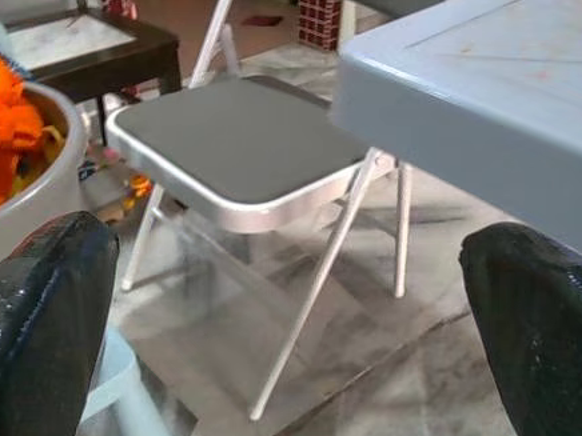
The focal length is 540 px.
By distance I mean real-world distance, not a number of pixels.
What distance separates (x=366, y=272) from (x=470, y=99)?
0.948 metres

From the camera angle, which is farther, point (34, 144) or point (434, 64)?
point (34, 144)

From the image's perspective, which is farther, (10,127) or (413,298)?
(413,298)

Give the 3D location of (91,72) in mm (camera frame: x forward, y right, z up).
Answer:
(1007, -385, 281)

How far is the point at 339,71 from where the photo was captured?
29.5 cm

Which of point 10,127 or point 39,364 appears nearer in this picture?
point 39,364

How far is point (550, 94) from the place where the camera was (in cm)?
24.7

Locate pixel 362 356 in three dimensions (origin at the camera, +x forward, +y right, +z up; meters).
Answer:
(1.005, 0.132, -0.259)

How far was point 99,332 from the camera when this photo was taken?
90 mm

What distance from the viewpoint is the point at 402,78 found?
26.7 cm

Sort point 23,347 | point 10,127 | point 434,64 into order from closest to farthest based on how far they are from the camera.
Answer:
1. point 23,347
2. point 434,64
3. point 10,127

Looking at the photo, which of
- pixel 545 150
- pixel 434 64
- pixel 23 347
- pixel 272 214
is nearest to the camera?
pixel 23 347

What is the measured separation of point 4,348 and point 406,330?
1050 mm

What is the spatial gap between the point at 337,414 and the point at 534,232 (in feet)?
2.922

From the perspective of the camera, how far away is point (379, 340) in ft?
3.397

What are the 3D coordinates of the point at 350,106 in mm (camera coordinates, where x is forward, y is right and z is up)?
(296, 32, 61)

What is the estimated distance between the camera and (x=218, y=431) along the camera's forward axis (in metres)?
0.889

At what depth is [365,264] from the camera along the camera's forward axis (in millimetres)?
1195

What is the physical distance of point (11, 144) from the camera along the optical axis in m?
0.484

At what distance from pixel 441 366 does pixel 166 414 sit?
19.76 inches

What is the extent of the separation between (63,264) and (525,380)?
0.232 feet

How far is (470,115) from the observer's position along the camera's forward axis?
0.818 ft

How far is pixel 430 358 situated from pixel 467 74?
0.831m
